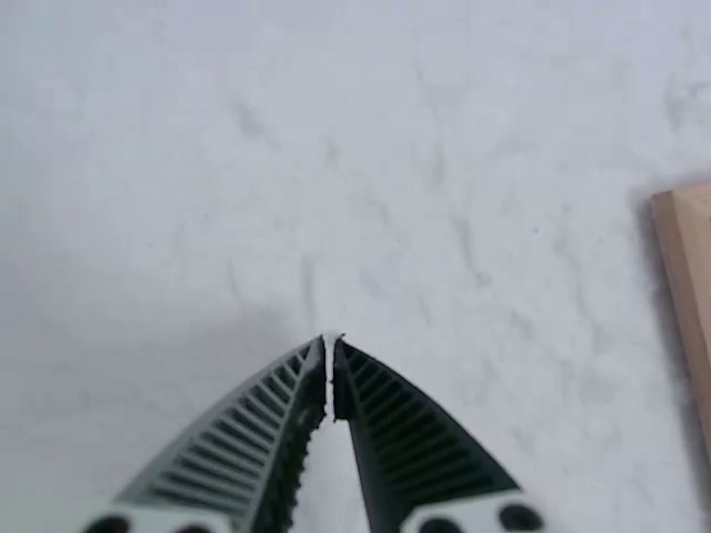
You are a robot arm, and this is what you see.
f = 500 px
Q: So how far away from us is point 107,332 in this picture in m?
A: 0.131
Q: Range to point 494,20 in m?
A: 0.138
Q: How far apart are point 107,332 and point 597,389 in real space, point to point in m?
A: 0.133
Q: With point 309,371 as zero, what's the depth of point 136,258 in m?
A: 0.024
